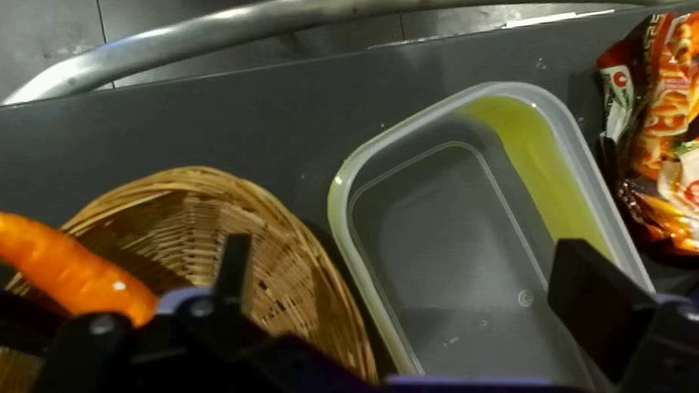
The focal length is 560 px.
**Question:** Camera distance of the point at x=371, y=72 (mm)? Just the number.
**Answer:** 302

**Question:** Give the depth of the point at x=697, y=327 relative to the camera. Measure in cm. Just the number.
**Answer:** 11.6

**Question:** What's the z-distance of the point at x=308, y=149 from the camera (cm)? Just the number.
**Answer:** 29.5

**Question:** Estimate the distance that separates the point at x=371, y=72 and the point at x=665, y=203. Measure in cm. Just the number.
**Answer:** 16.1

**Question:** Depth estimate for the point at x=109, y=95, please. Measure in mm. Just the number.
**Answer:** 274

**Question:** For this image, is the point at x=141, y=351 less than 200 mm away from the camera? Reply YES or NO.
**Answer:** YES

